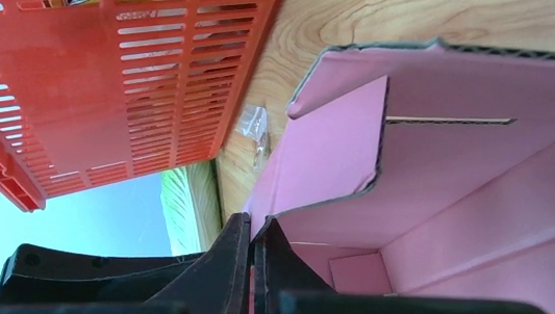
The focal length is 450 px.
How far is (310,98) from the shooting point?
0.324 ft

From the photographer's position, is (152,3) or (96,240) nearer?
(152,3)

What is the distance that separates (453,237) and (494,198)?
27 millimetres

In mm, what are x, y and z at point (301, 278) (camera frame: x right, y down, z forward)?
(5, 25, 91)

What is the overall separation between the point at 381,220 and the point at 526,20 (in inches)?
3.60

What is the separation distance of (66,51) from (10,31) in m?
0.036

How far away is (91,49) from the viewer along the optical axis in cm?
28.1

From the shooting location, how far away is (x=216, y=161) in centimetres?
61.8

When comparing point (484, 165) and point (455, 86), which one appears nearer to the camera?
point (455, 86)

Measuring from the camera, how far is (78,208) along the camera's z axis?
29.29 inches

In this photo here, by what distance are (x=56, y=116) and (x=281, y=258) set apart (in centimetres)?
30.6

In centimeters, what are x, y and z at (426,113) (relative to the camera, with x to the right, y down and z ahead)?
(3.6, -1.0, 11.1)

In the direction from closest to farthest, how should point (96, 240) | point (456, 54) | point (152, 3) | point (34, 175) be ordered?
1. point (456, 54)
2. point (152, 3)
3. point (34, 175)
4. point (96, 240)

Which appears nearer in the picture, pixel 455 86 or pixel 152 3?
pixel 455 86

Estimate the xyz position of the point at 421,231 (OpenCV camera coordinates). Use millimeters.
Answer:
(61, 32, 192)

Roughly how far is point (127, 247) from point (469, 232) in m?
0.721

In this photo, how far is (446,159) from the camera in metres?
0.138

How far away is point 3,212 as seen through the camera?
0.704 m

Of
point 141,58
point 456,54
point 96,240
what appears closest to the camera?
point 456,54

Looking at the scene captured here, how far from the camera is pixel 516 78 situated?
9.8 cm

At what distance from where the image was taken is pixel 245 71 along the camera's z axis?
377 millimetres

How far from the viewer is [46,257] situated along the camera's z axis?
0.217 metres

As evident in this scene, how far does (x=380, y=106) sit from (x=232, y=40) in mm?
250
